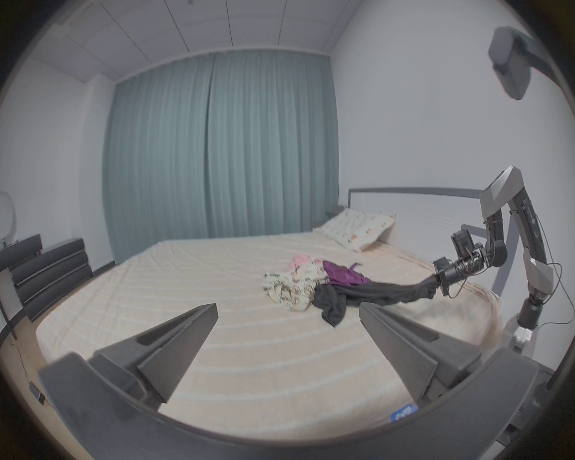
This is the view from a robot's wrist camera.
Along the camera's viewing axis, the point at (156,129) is 1373 millimeters out.
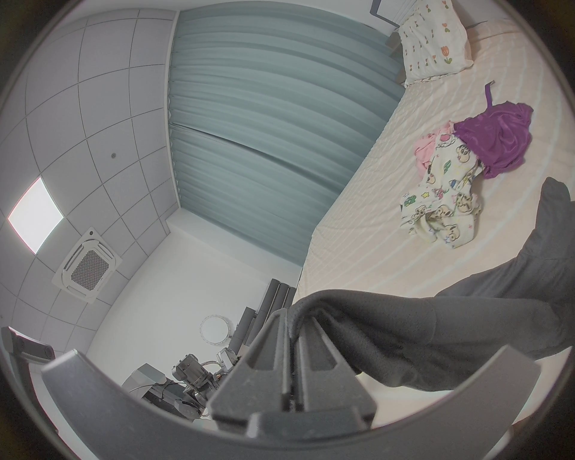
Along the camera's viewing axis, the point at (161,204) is 2376 millimeters out.
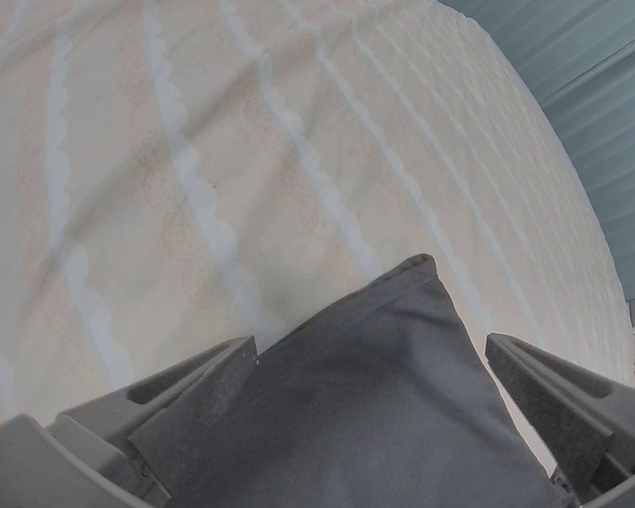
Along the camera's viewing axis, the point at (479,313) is 199 millimeters out.
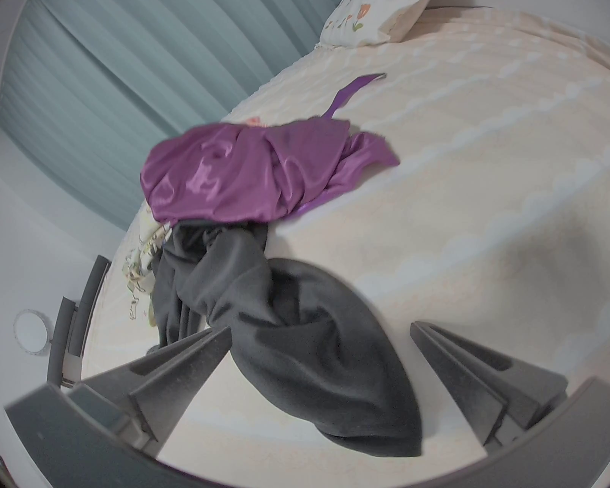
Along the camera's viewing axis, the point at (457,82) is 137 millimeters out.
